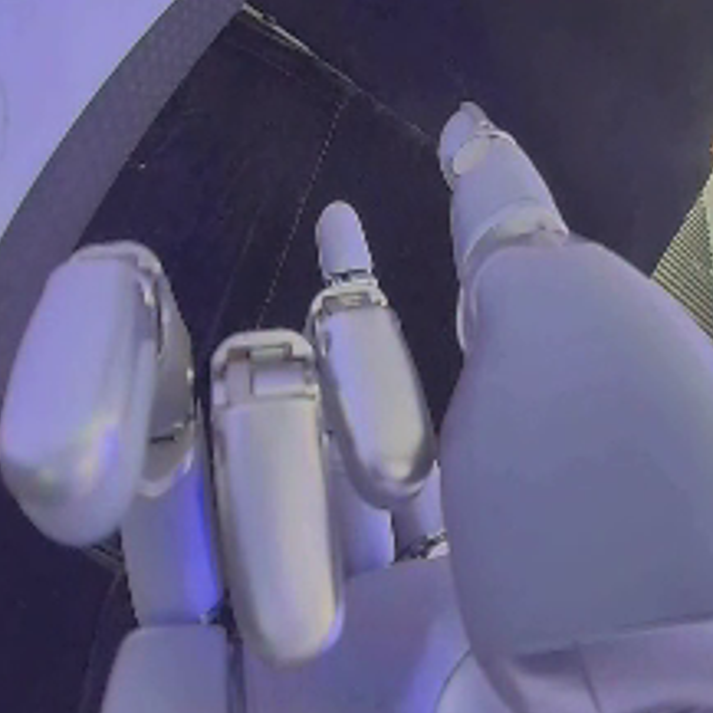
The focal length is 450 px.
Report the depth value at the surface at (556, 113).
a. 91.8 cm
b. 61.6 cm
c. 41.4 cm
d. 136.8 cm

a

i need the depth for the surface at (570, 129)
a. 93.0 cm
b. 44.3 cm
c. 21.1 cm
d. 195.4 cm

a

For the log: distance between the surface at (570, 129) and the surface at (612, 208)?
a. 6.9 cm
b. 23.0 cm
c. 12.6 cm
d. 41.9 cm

b

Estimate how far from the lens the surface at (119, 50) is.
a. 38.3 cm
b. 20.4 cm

b

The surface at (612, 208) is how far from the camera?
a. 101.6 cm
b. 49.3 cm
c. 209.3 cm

a

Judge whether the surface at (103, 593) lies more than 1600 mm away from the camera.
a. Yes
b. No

b

